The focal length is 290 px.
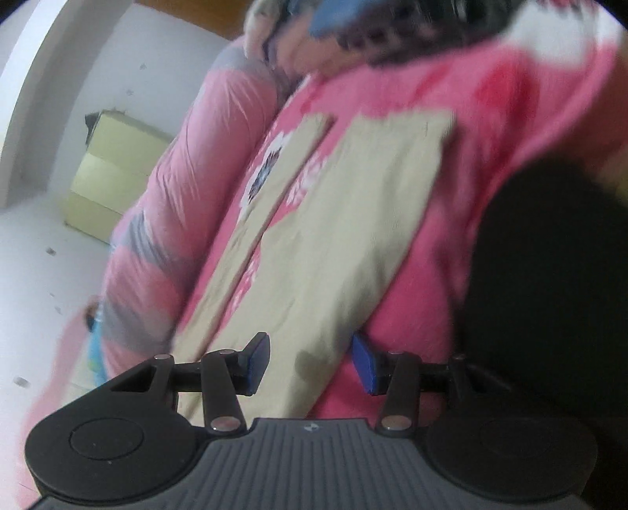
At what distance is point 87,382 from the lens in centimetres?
103.9

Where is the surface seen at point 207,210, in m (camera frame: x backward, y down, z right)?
(-0.767, -0.166, -0.289)

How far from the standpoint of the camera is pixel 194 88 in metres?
2.017

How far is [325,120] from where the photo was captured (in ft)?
1.174

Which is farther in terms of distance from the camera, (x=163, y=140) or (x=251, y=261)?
(x=163, y=140)

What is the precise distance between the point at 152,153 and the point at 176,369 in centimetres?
238.3

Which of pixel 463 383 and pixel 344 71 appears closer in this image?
pixel 463 383

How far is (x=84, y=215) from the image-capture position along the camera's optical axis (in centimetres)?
190.6

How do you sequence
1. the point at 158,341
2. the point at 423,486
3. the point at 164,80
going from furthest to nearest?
the point at 164,80 > the point at 158,341 > the point at 423,486

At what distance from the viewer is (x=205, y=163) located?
2.320ft

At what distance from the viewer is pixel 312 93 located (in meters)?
0.549

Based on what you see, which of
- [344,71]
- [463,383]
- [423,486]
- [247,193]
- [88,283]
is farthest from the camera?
[88,283]

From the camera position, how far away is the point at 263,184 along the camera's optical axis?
518 millimetres

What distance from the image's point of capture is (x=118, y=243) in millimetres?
747

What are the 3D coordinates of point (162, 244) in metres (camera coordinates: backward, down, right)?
(-0.727, -0.070, -0.409)

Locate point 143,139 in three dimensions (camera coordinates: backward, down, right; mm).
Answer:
(-1845, -1016, -1311)

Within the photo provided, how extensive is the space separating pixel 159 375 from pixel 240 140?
787 millimetres

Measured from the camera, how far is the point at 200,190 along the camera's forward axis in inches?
28.66

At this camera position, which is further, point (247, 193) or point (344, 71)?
point (247, 193)

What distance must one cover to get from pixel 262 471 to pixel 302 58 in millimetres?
622

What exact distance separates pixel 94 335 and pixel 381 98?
41.81 inches

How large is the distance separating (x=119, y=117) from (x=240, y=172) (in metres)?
1.918

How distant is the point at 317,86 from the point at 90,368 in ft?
5.139
